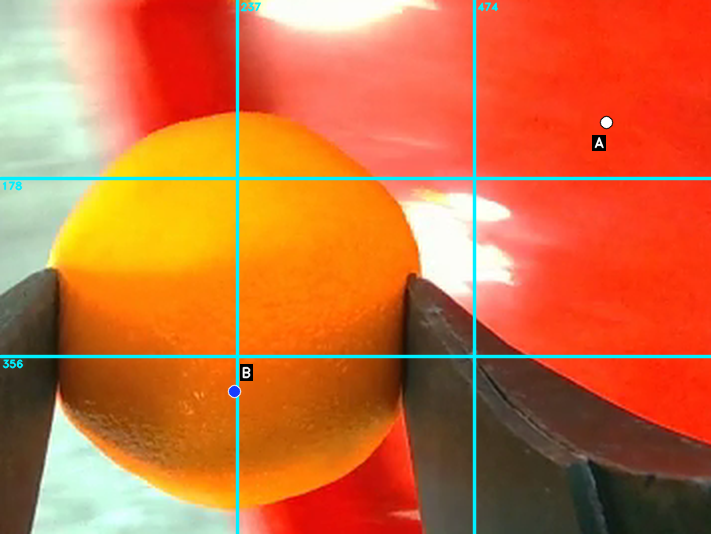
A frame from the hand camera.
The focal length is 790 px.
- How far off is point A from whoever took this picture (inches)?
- 12.2 inches.
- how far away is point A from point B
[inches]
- 9.1 inches.
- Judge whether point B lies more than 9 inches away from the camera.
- Nope.
